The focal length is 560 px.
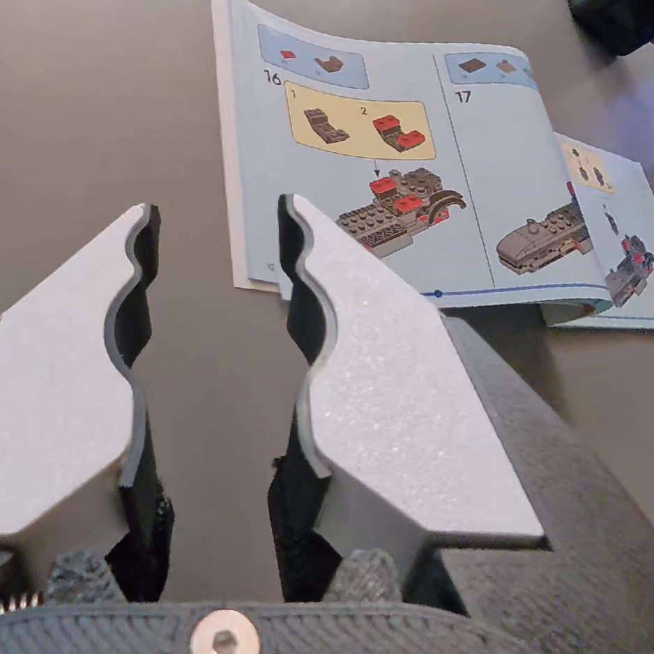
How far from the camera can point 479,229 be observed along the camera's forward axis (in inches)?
9.62

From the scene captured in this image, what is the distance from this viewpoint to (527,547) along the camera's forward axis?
0.233 ft

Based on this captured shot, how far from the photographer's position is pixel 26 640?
0.163 feet

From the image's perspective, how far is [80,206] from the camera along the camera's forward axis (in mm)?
148

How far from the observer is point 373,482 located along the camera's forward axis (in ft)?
0.240

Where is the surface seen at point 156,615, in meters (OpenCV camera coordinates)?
(-0.017, 0.027, 0.054)

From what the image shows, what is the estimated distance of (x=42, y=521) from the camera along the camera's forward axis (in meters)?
0.062

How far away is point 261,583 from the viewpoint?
6.18 inches

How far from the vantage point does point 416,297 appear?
0.344ft

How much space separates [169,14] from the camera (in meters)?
0.190
